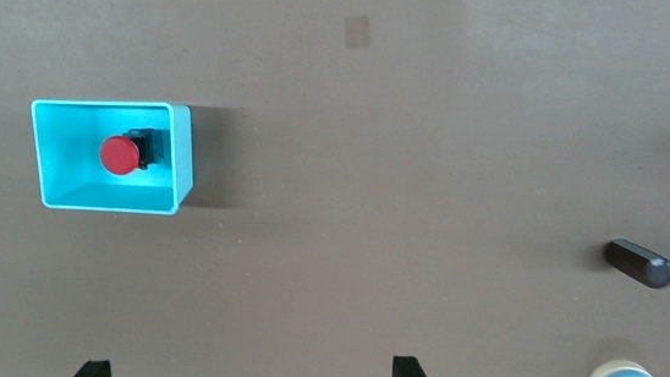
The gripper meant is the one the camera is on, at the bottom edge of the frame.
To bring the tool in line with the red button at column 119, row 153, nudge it left.
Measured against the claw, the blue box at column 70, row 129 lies left.
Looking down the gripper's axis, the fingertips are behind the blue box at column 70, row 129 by 0.35 m.
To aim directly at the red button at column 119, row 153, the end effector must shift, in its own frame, up.
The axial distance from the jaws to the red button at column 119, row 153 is 0.29 m.
